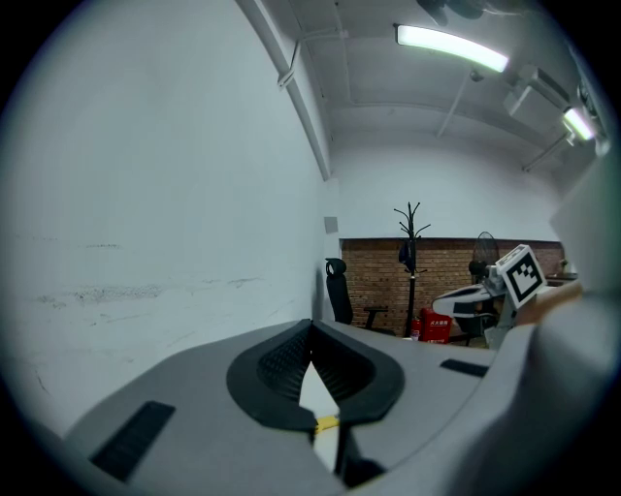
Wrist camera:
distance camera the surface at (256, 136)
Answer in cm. 44.5 cm
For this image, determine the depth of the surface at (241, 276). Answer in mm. 405 mm
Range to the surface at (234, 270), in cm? 37.9 cm
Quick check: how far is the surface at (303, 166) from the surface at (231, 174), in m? 0.746 m
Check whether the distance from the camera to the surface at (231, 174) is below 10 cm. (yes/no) No
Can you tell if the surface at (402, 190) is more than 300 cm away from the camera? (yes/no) No
